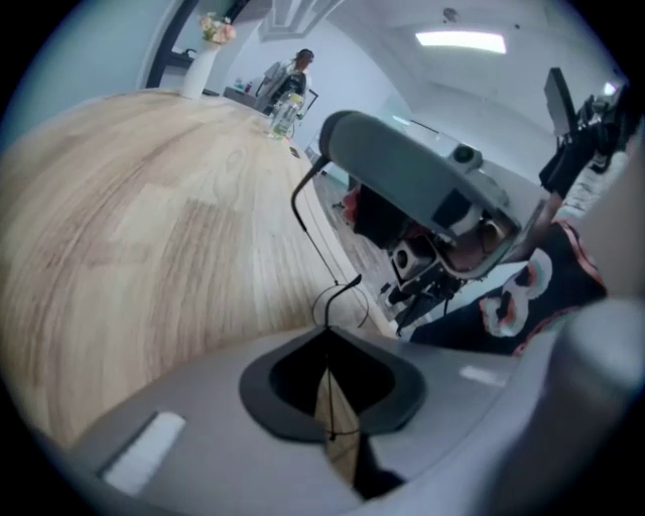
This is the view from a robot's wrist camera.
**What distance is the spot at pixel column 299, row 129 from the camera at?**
Looks like 2.39 metres.

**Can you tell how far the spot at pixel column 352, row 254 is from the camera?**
Around 1.85 metres.

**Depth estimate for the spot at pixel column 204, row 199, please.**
It's roughly 0.14 metres from the lens.

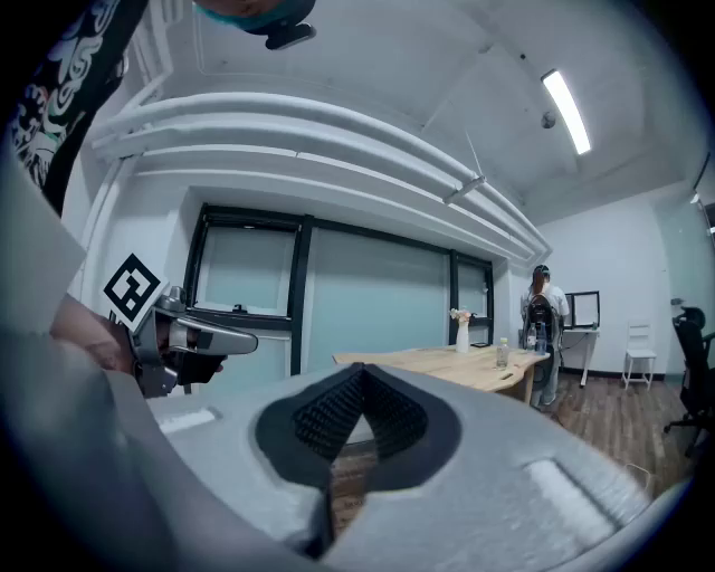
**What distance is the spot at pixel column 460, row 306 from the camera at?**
Looks like 2.00 metres.

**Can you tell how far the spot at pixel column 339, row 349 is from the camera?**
Around 1.41 metres.

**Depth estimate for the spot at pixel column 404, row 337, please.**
It's roughly 1.65 metres from the lens.

